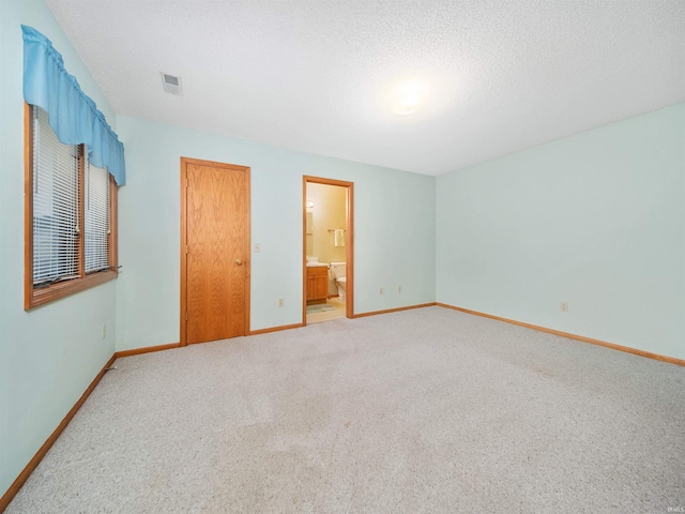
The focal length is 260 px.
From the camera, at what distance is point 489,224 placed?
3.95m

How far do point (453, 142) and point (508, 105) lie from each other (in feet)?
2.91

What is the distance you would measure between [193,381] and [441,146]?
373 centimetres

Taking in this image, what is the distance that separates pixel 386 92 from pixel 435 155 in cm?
183

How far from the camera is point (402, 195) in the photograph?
175 inches

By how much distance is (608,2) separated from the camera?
1.37m

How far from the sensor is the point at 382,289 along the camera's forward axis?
14.0 ft

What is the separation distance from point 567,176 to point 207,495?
435 centimetres

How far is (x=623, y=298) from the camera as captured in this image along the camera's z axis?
270 centimetres

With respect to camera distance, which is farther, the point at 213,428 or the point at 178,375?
the point at 178,375

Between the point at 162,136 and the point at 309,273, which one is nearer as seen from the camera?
the point at 162,136

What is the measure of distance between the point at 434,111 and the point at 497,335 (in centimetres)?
268

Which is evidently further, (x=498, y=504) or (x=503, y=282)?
(x=503, y=282)

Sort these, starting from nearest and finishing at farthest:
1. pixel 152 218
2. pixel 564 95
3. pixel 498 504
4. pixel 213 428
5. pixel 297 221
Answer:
pixel 498 504
pixel 213 428
pixel 564 95
pixel 152 218
pixel 297 221

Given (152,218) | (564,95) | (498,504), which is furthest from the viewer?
(152,218)

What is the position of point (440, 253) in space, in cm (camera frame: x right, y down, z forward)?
(182, -7, 476)

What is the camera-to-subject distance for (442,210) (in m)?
4.70

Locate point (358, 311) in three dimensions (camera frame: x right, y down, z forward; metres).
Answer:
(0.24, 0.85, 4.01)

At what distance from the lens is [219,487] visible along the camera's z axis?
3.81 feet

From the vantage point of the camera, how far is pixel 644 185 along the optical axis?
8.41 ft

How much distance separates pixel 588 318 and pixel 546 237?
1.04m

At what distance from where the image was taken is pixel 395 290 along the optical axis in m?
4.39

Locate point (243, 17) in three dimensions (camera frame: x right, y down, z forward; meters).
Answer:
(-0.56, -1.36, 1.46)
